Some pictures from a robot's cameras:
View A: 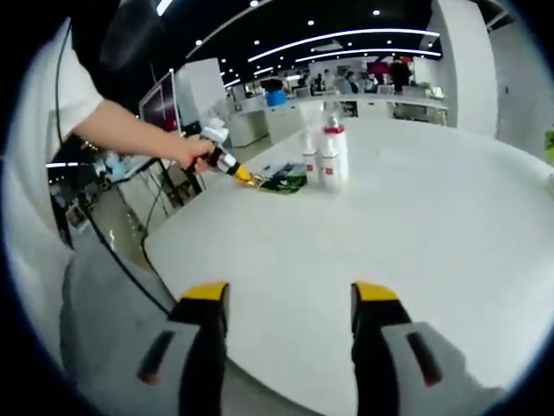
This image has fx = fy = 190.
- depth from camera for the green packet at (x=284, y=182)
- 0.450 m
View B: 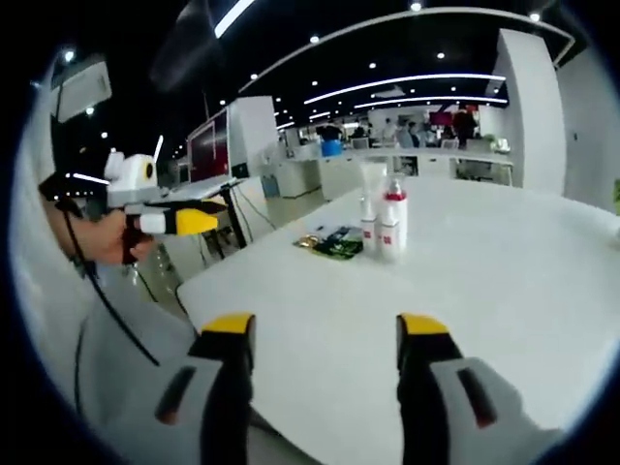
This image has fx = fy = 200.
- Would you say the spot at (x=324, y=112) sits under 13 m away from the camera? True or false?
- True
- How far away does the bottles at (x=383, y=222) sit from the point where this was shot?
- 0.361 m
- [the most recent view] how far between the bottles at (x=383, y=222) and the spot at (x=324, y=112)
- 5.869 m
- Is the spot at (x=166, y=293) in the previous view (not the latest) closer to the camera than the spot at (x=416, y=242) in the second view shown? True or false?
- True
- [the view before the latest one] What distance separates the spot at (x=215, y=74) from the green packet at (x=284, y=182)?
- 4.772 m
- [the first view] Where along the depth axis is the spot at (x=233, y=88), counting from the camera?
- 4.369 m
